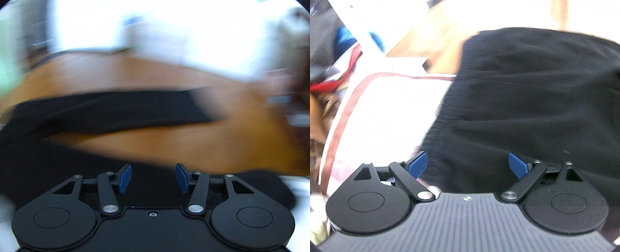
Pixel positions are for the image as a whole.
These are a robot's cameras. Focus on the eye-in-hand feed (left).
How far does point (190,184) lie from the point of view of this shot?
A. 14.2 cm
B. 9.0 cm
B.
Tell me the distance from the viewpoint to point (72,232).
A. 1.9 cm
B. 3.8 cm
B.
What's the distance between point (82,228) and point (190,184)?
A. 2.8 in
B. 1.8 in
A.
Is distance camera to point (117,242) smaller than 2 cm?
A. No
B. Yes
A.
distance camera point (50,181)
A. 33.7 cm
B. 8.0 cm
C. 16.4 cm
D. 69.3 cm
C.
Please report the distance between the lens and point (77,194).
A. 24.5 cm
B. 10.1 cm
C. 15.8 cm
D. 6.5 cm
D.
